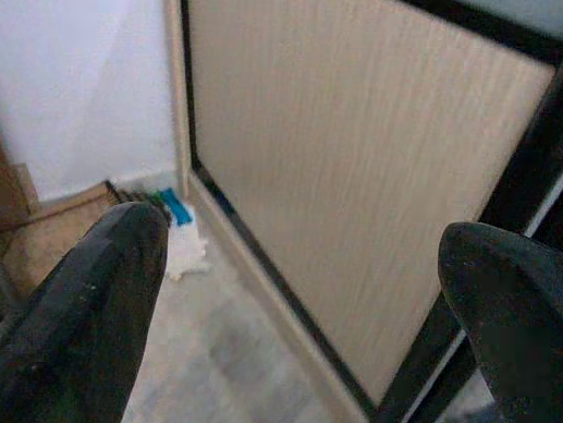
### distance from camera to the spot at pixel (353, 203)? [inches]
Roughly 24.2in.

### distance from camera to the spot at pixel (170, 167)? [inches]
Roughly 47.7in.

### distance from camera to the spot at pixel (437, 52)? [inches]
Roughly 16.6in.

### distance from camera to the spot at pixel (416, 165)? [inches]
Roughly 19.3in.

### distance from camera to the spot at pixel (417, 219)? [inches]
Roughly 20.2in.

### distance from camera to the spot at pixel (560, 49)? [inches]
Roughly 13.1in.

